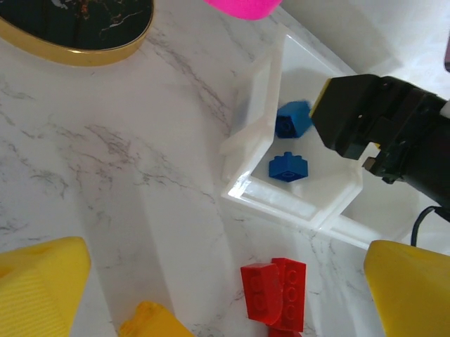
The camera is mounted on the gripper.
If I widen the canvas only on the side opposite where the yellow lego at pixel 152,321 lies relative to the gripper, do I extend the left or right edge?
right
If a robot mixed up left and right and fetched what it thought was the right one of the yellow lego at pixel 152,321 and the red lego at pixel 260,276 in this image, which would it bring, the yellow lego at pixel 152,321 or the red lego at pixel 260,276?
the yellow lego
